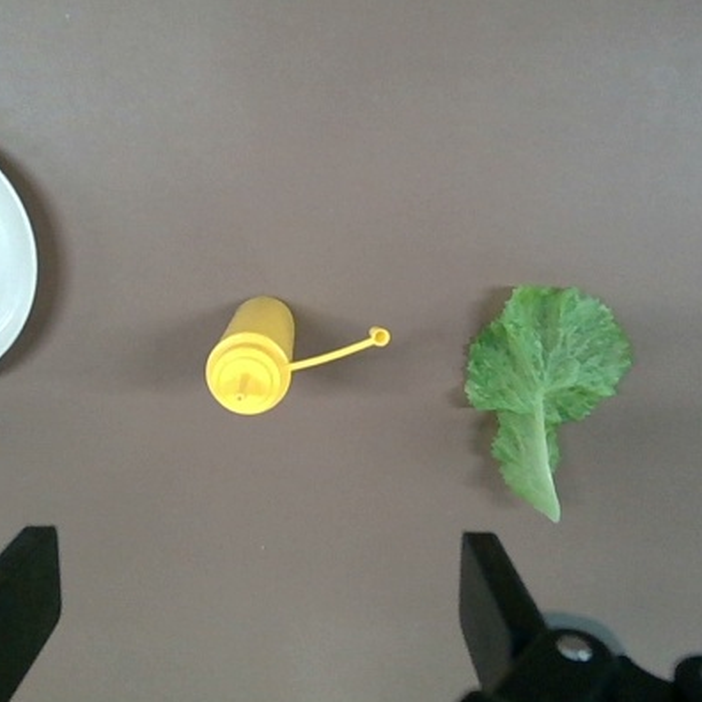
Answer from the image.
- To line the yellow squeeze bottle at (249,366) up horizontally with the green lettuce leaf in the image, which way should it slide, right or left? Return JSON.
- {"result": "right"}
- If the yellow squeeze bottle at (249,366) had been mistakenly moved to exactly where the green lettuce leaf is, which way would it need to go back in the image, right or left? Return JSON.
- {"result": "left"}
